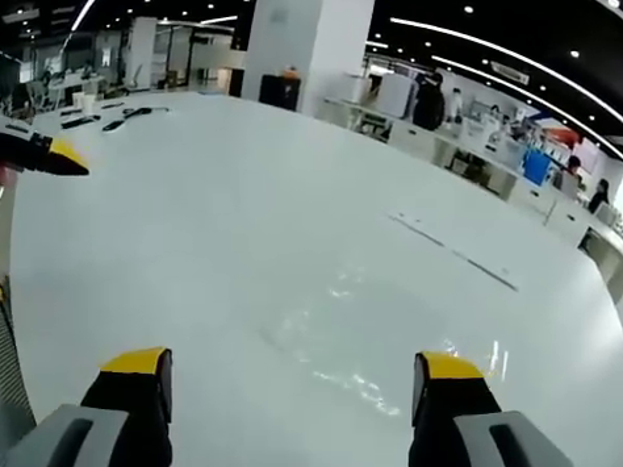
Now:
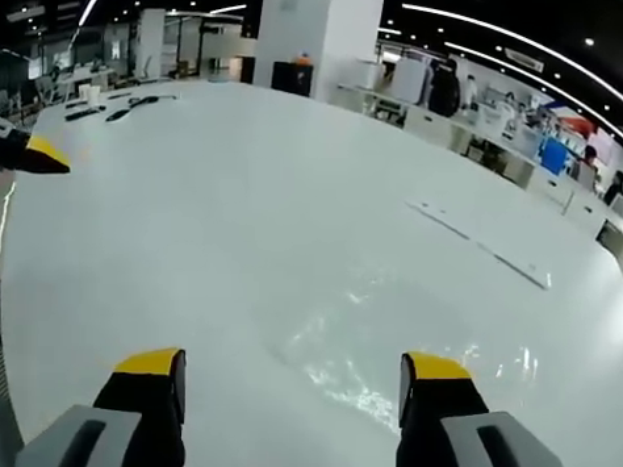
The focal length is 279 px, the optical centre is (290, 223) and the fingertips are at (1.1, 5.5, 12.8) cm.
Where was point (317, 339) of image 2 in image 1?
[304, 330]
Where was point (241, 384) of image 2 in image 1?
[236, 370]
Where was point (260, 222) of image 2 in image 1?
[252, 229]
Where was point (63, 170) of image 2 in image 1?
[83, 172]
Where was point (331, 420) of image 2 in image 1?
[320, 399]
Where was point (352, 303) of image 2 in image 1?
[335, 299]
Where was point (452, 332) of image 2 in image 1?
[429, 327]
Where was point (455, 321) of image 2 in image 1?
[430, 316]
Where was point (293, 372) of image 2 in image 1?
[284, 358]
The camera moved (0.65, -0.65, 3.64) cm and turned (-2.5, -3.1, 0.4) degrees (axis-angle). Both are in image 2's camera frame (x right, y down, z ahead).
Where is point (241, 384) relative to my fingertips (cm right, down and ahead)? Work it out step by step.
In image 1: (236, 370)
Lens distortion: too large to triangulate
Estimated depth: about 18.2 cm
Right of the camera: about -3.7 cm
Down from the camera: about 12.1 cm
From the fingertips = (right, down, depth) - fingertips = (-3.7, 12.1, 18.2) - (1.1, 5.5, 12.8) = (-4.8, 6.6, 5.4) cm
Would the fingertips close on that exact spot? no
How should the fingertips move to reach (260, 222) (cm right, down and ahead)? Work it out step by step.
In image 1: (252, 229)
Lens distortion: small
With the camera's turn undone = (252, 229) rotated by (2.5, 3.1, -0.4) degrees = (267, 217)
Shift in x = 267 - 260 = 7 px, too small to triangulate
Estimated depth: about 36.1 cm
Right of the camera = (x - centre x) * depth / focal length = (260 - 290) * 36.1 / 279 = -3.9 cm
Down from the camera = (y - centre y) * depth / focal length = (222 - 223) * 36.1 / 279 = -0.1 cm
From the fingertips = (right, down, depth) - fingertips = (-3.9, -0.1, 36.1) - (1.1, 5.5, 12.8) = (-5.0, -5.6, 23.3) cm
Would the fingertips close on that exact spot? no
